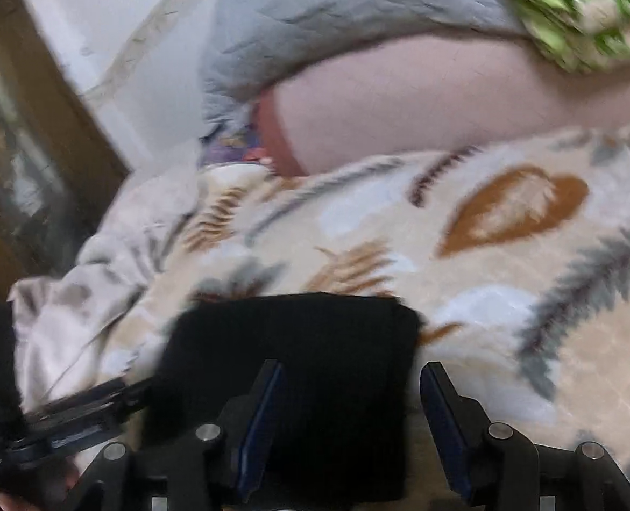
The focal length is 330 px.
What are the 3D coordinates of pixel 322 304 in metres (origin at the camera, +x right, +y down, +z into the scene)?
(0.005, 0.030, 0.202)

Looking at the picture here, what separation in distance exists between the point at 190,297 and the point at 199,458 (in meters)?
0.37

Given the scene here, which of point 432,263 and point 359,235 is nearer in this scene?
point 432,263

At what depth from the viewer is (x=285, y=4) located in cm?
41.7

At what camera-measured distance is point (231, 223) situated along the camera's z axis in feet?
1.82

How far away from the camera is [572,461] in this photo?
5.1cm

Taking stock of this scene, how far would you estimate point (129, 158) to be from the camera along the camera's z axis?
1.21 metres

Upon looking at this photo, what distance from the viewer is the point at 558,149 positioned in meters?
0.30

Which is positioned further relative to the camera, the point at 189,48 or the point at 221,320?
the point at 189,48

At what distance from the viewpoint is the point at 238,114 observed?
627 mm

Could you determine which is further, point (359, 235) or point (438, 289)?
point (359, 235)

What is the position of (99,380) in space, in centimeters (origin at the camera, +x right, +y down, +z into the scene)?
(-30.1, 16.1, 36.0)

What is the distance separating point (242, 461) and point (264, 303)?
0.16 metres

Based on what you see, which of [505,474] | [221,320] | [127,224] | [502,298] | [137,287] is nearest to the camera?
[505,474]

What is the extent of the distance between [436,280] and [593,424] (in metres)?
0.16

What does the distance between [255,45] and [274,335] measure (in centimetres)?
49.4

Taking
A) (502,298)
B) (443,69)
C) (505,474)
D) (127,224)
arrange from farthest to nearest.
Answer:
(127,224) > (443,69) > (502,298) > (505,474)

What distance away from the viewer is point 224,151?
67.2cm

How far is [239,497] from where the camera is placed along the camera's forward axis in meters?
0.06

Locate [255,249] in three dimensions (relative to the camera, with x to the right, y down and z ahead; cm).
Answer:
(-7.7, -0.8, 42.4)

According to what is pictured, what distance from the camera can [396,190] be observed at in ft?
1.24

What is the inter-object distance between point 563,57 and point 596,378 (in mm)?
354

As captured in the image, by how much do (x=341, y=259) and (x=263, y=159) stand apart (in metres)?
0.41
